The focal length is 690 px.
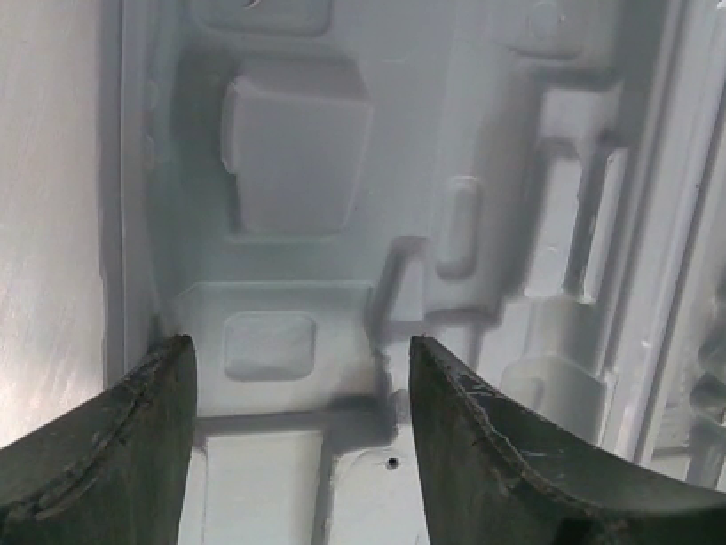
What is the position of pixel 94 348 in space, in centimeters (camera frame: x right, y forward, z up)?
(-6.0, 15.0, -1.7)

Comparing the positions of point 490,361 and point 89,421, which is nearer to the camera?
point 89,421

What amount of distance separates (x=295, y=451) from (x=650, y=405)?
94mm

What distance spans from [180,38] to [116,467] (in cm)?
7.8

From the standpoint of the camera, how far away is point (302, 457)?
0.520 ft

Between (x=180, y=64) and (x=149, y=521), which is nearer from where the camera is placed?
(x=149, y=521)

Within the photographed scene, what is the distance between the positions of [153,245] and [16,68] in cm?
4.4

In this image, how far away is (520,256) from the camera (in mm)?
164

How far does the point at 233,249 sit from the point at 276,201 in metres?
0.014

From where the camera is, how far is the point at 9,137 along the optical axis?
0.432 feet

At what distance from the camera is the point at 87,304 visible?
147 millimetres

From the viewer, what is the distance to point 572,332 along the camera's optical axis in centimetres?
17.2

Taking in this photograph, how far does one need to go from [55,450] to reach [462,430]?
55 mm

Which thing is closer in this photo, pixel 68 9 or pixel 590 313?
pixel 68 9

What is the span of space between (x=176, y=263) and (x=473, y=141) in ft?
0.225

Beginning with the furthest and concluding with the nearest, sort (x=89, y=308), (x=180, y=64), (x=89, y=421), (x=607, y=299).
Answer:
(x=607, y=299)
(x=89, y=308)
(x=180, y=64)
(x=89, y=421)

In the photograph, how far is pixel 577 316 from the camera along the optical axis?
17.1 cm

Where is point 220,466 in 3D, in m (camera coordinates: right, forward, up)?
(-0.032, 0.153, -0.043)

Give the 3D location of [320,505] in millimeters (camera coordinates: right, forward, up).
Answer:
(-10, 164, -55)

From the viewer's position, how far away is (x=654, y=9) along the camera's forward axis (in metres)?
0.149

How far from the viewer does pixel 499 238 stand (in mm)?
162

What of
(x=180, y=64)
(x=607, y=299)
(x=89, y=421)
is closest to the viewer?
(x=89, y=421)

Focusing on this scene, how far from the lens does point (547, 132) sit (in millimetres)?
157
